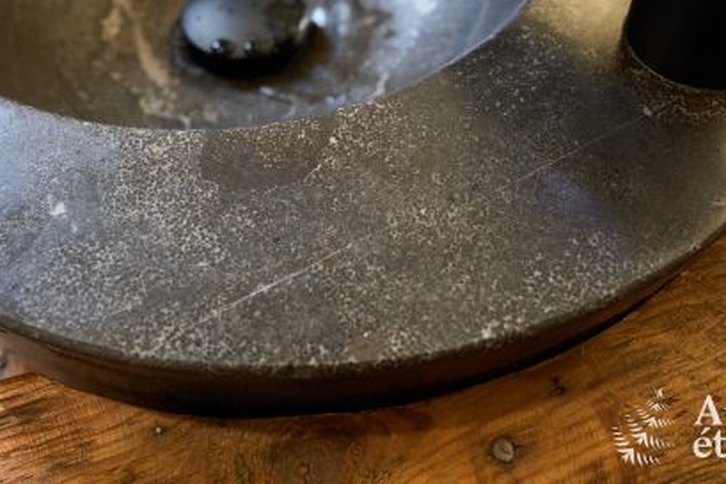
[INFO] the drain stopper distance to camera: 0.667 m
